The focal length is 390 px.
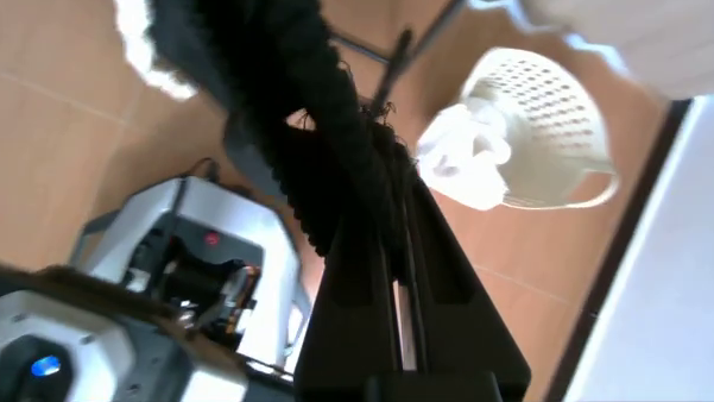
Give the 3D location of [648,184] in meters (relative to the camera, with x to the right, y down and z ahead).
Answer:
(1.006, -0.055, 1.325)

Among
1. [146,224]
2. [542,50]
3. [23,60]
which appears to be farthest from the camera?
[542,50]

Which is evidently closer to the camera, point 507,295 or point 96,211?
point 96,211

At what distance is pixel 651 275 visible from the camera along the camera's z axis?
3.938ft

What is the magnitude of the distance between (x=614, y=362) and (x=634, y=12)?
104.5cm

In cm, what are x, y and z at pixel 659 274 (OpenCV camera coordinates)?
(93.0, 22.4, 117.6)

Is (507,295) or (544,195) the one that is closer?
(544,195)

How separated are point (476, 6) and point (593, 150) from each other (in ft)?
2.023

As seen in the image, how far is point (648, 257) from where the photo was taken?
1.235 m

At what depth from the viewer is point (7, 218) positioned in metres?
1.118

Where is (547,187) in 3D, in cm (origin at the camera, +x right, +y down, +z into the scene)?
(53.4, -3.9, 108.3)

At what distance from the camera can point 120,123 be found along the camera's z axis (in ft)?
3.796

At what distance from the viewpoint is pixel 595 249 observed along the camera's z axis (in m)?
1.387

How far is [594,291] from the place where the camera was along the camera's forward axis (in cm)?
136.9

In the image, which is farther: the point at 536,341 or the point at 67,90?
the point at 536,341

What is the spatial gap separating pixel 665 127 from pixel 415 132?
0.886 meters

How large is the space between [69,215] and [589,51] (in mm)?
1756

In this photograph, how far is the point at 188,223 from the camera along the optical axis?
965 millimetres

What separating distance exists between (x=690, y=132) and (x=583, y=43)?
0.446m

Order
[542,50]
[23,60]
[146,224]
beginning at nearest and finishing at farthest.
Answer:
[146,224]
[23,60]
[542,50]

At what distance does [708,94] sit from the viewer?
4.070 feet

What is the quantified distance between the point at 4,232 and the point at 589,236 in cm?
187.2

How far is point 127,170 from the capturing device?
3.811ft
